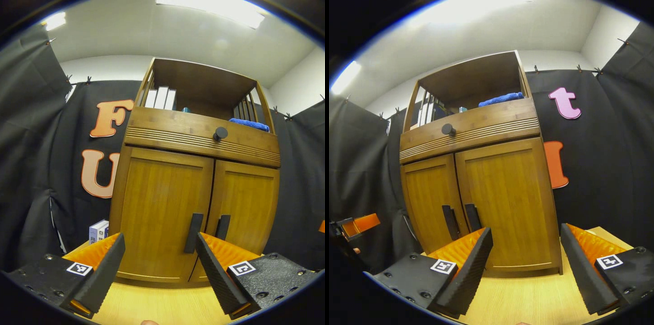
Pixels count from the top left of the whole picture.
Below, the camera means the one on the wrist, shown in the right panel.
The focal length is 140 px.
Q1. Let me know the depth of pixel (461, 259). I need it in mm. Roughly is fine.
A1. 73

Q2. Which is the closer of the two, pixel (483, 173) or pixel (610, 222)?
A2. pixel (483, 173)

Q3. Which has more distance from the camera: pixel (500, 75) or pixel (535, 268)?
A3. pixel (500, 75)

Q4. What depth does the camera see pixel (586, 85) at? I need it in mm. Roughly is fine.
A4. 670

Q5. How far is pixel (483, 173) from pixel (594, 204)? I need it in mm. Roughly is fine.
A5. 766

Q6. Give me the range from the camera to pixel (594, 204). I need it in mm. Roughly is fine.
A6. 652

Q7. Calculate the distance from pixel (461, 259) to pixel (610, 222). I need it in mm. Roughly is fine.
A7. 1062

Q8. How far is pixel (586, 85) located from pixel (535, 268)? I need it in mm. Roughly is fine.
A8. 1331

